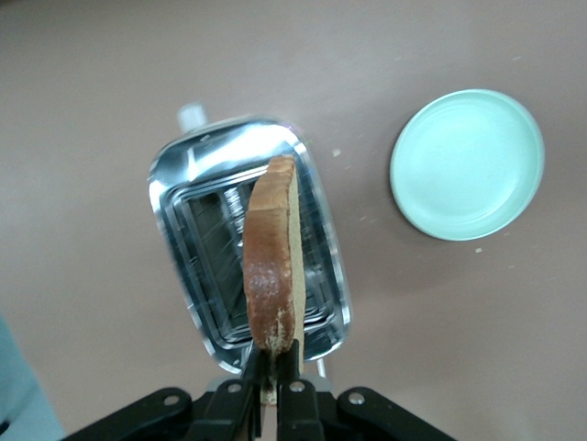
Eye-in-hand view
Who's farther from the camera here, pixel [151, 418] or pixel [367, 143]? pixel [367, 143]
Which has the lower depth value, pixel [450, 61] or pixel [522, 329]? pixel [450, 61]
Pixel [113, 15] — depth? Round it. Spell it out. forty-six centimetres
